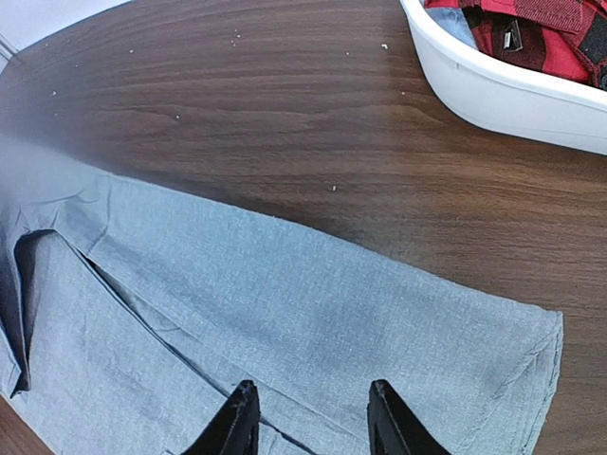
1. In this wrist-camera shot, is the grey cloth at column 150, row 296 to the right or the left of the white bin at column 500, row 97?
left
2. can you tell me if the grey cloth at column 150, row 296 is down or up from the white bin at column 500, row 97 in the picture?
down
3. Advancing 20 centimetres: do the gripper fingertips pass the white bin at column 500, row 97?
Yes
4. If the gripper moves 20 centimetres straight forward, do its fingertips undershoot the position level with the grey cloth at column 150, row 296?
No
